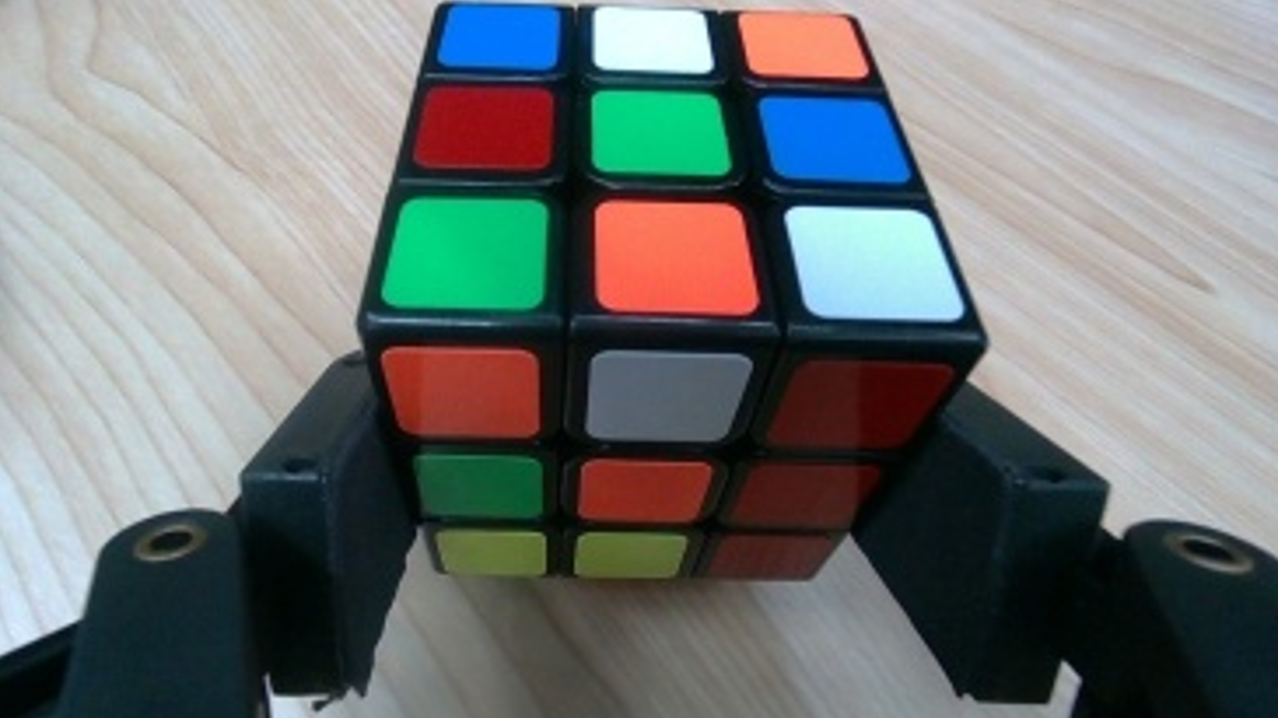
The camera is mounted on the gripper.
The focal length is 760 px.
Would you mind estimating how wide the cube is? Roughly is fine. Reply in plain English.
About 51 millimetres.
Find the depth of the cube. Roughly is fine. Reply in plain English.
About 64 millimetres from the camera.
